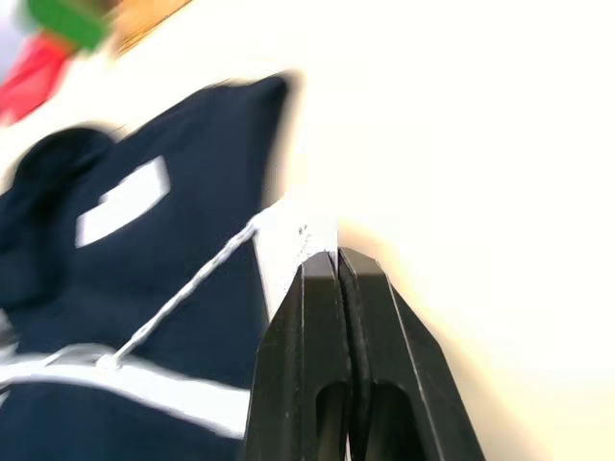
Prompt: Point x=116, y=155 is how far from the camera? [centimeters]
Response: Around 28.5 cm.

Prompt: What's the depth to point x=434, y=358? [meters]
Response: Around 0.062 m.

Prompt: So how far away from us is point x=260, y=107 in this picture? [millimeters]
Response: Around 222 mm.

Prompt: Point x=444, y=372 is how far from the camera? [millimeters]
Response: Around 61 mm.

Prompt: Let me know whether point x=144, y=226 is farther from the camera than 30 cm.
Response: No.

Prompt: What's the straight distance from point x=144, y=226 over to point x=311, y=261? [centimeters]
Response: Around 15.8 cm.

